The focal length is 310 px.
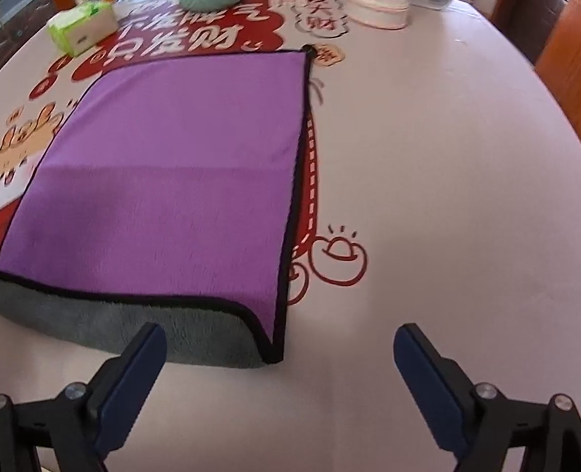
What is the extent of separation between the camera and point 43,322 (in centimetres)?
17.6

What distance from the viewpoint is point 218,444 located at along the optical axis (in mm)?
162

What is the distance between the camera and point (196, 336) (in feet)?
0.573

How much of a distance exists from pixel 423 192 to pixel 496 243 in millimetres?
81

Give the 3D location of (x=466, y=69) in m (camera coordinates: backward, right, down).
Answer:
(-0.349, 0.258, -0.242)

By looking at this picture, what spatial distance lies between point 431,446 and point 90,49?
0.678m

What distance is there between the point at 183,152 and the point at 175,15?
0.361m

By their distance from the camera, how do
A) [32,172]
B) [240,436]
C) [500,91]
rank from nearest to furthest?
[240,436] → [32,172] → [500,91]

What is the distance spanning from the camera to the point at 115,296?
0.644 feet

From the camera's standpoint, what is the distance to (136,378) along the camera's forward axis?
84mm

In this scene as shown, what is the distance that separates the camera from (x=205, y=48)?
0.347 meters

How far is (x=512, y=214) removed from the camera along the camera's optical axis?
243mm

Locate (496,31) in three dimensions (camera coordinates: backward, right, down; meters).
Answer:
(-0.445, 0.450, -0.441)

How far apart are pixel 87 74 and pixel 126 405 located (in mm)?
466

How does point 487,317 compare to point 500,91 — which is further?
point 500,91

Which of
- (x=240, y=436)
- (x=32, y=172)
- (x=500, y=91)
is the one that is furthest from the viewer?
(x=500, y=91)

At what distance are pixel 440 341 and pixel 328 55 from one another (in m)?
0.337

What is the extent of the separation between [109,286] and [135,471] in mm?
140

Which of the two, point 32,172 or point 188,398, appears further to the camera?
point 32,172

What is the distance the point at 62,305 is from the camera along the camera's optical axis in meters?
0.185

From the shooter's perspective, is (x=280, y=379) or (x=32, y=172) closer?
(x=280, y=379)

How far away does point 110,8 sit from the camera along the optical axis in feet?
1.155

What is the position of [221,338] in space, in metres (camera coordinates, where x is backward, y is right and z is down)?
(-0.172, -0.040, 0.060)
